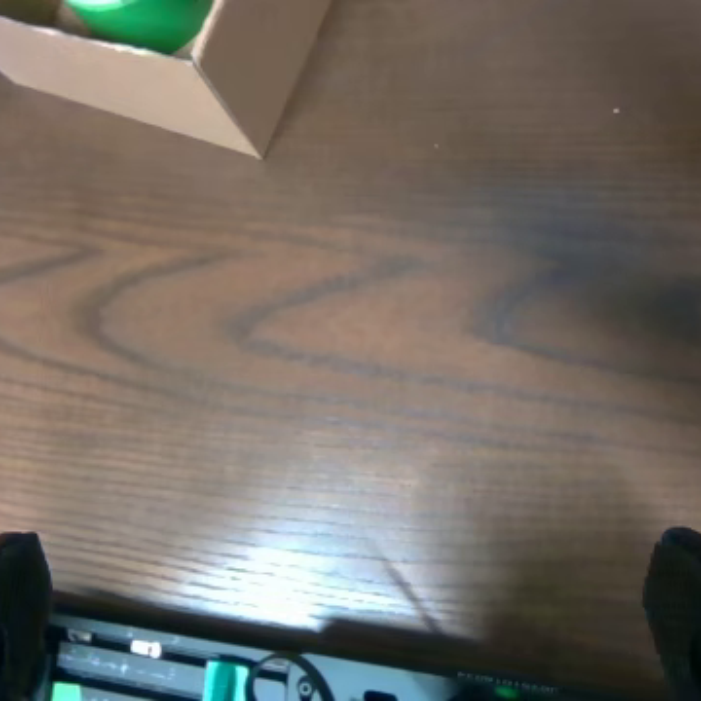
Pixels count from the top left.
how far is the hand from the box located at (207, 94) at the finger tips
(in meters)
0.28 m from the fingertips.

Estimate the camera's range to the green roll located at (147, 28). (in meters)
The depth is 0.37 m.

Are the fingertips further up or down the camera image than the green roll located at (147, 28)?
The fingertips are further down in the camera image.

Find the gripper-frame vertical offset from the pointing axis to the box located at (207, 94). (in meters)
Move 0.06 m up.

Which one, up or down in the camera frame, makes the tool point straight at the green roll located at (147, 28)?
Go up.

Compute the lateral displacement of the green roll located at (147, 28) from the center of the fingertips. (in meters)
0.12 m to the left, roughly.

